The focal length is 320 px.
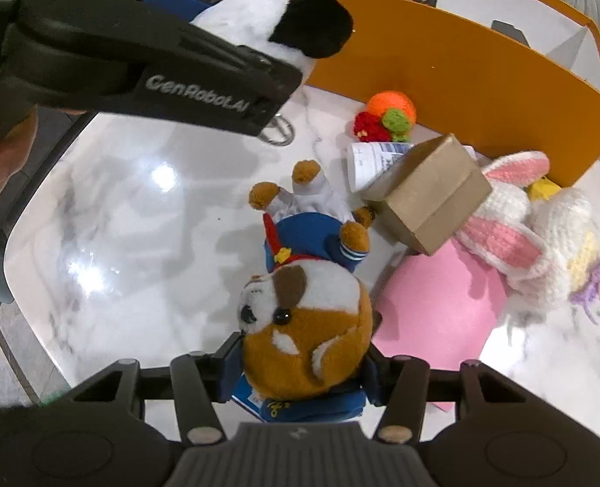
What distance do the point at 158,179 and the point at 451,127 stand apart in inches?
11.46

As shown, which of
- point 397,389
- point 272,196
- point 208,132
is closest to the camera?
point 397,389

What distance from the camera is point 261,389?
0.354ft

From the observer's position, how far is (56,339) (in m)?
0.268

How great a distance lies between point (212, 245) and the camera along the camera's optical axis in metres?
0.282

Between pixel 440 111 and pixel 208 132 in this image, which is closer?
pixel 440 111

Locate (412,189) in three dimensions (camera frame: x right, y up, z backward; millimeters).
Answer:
(68, 34, -188)

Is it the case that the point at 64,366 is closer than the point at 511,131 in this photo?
No

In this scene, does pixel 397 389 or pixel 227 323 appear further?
pixel 227 323

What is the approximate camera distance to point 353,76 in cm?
25.8

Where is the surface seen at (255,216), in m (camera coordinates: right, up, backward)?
(-0.040, 0.024, -0.287)

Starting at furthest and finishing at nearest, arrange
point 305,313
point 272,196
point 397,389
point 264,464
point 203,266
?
point 203,266, point 272,196, point 305,313, point 397,389, point 264,464

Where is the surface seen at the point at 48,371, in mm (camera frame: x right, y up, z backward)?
(-1086, -526, -1001)

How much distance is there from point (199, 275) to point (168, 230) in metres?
0.060

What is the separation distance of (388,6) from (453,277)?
0.203m

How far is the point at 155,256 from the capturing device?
28.6cm

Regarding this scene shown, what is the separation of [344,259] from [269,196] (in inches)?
2.35

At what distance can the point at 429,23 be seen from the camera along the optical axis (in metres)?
0.173

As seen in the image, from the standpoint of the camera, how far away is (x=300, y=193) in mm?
164

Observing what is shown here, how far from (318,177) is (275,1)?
0.289 ft

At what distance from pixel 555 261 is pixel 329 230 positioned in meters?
0.160

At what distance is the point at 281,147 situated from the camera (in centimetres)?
31.2

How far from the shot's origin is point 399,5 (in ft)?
0.568
